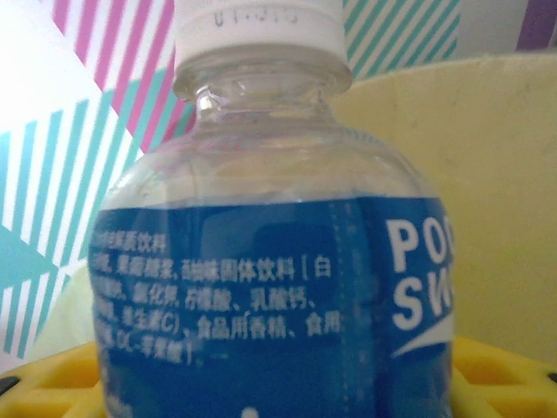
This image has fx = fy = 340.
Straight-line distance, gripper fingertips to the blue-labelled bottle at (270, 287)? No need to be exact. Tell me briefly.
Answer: Around 53 millimeters to the blue-labelled bottle at (270, 287).
